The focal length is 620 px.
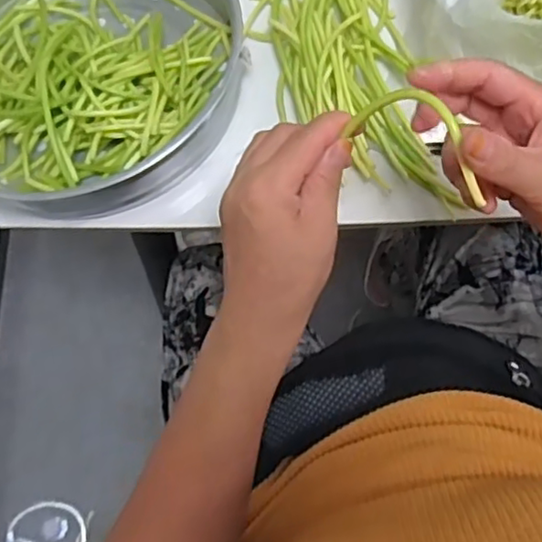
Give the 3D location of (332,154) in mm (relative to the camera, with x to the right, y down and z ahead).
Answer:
(35, -66, 337)

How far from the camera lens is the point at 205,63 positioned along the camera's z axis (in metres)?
0.508

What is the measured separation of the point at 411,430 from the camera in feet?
1.280

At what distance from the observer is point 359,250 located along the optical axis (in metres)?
1.183

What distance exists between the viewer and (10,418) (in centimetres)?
127.0

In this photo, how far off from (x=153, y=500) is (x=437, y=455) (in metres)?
0.154

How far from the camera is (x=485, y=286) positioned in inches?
24.34

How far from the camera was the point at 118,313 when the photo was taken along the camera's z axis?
1278 mm

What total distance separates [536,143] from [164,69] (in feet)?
1.008

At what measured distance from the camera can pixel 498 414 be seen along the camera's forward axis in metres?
0.395

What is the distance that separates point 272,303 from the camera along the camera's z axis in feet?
1.067

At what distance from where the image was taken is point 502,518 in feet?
0.917

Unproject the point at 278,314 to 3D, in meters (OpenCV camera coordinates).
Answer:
(0.005, 0.020, 0.328)

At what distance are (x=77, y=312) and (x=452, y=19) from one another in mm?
1021

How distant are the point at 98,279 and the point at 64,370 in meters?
0.179

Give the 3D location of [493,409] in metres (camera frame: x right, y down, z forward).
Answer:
(0.140, 0.083, 0.398)

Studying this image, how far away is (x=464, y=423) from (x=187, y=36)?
1.239 feet

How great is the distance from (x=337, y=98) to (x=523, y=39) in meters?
0.144
